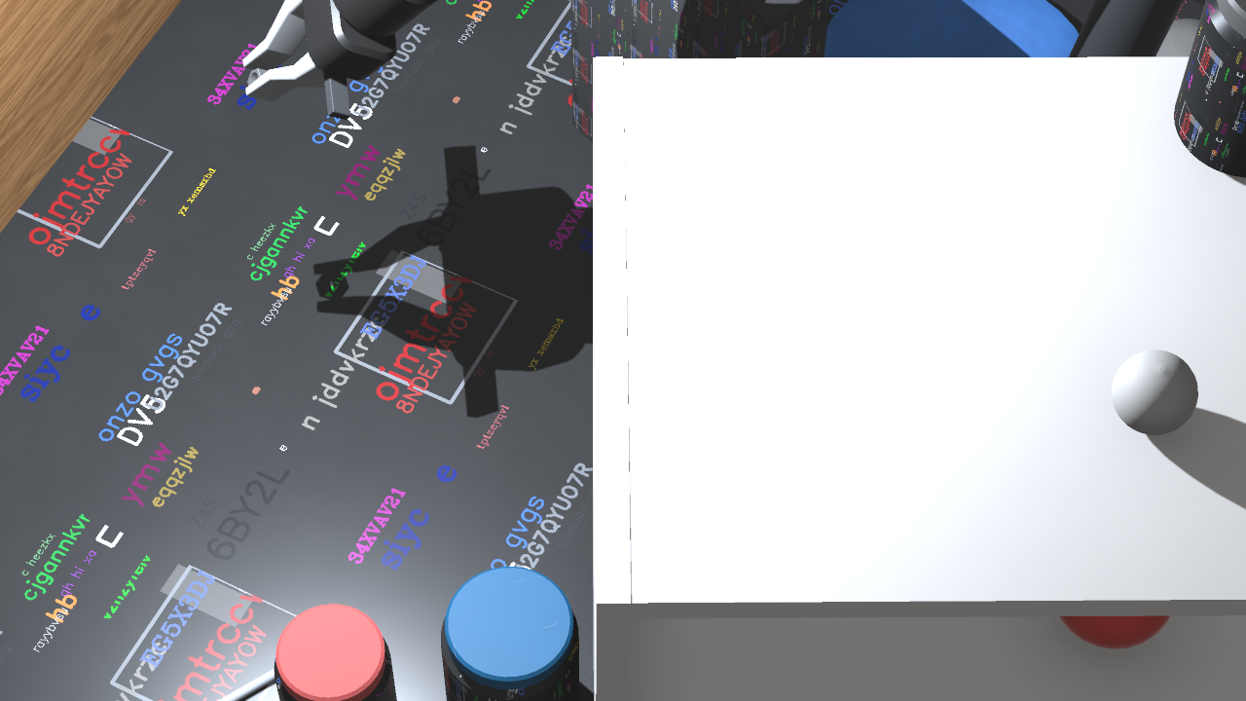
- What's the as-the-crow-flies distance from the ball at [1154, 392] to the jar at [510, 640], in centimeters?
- 51 cm
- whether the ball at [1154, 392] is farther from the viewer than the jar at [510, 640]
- no
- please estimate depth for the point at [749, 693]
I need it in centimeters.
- 137 cm
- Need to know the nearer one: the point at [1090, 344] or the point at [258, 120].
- the point at [1090, 344]
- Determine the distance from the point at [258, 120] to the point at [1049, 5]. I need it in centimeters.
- 59 cm
